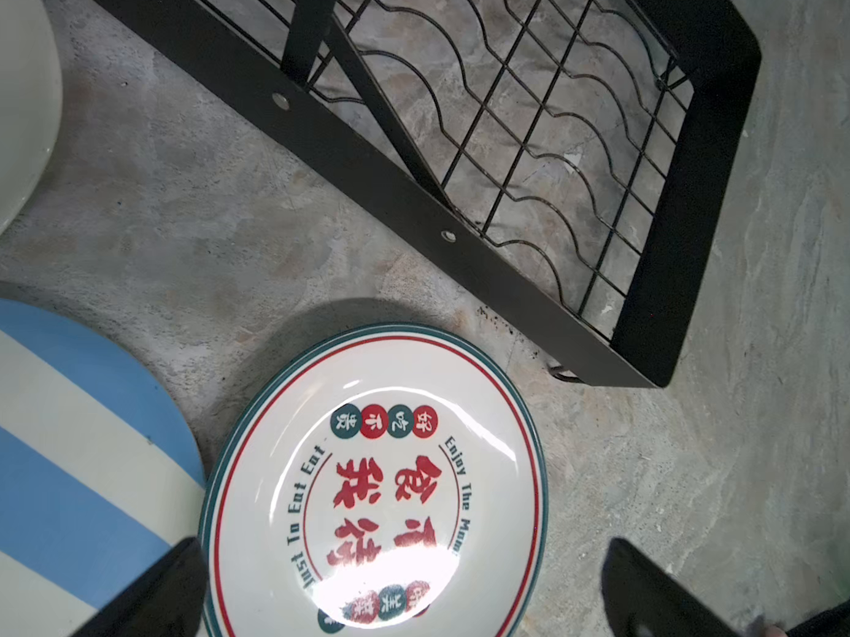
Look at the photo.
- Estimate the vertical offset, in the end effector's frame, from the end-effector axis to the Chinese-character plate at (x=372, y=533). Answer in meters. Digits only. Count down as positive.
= 0.121
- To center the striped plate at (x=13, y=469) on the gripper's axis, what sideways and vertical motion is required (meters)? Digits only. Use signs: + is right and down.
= [-0.168, 0.047]
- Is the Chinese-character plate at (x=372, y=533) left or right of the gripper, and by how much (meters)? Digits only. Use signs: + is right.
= -0.016
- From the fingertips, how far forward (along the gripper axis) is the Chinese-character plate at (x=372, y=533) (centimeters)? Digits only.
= 10.0
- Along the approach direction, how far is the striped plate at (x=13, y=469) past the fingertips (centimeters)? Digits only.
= 7.3
